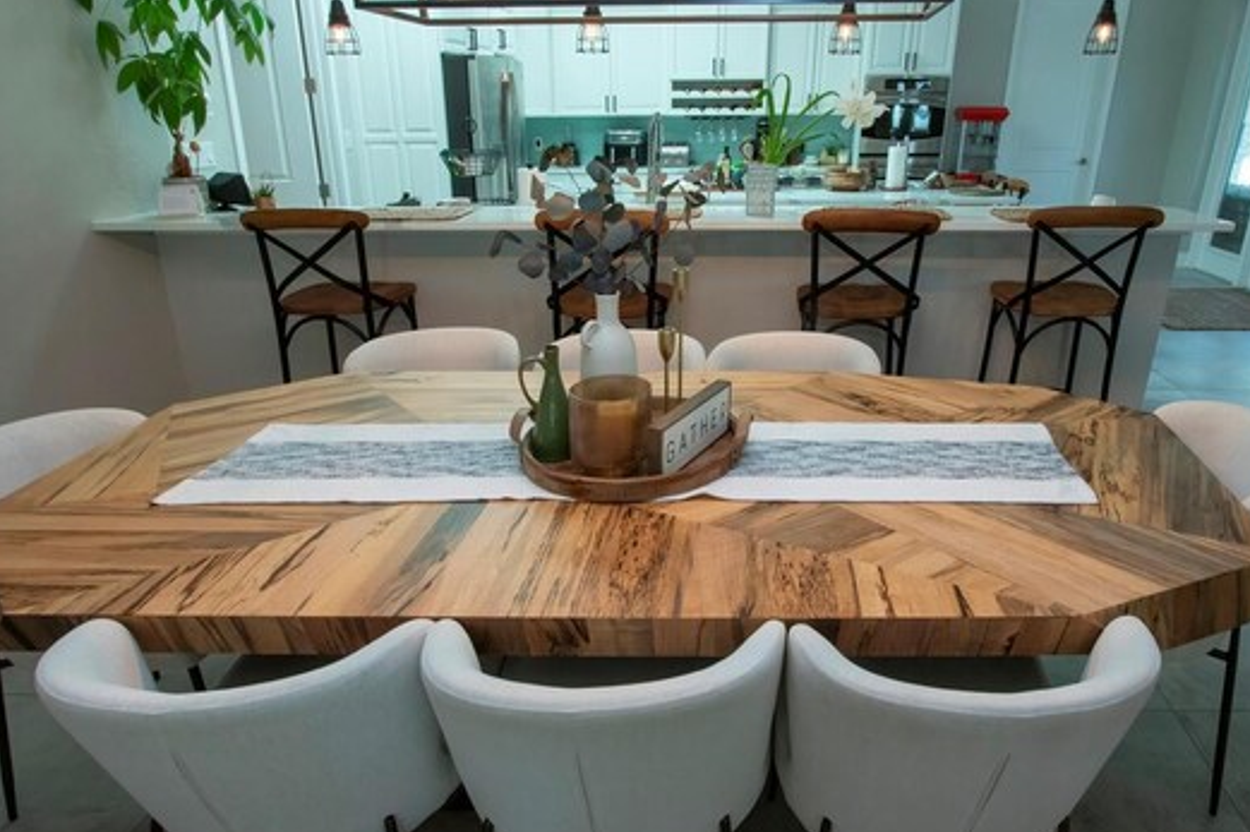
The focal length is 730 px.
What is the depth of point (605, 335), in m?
1.38
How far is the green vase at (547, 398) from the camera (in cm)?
137.8
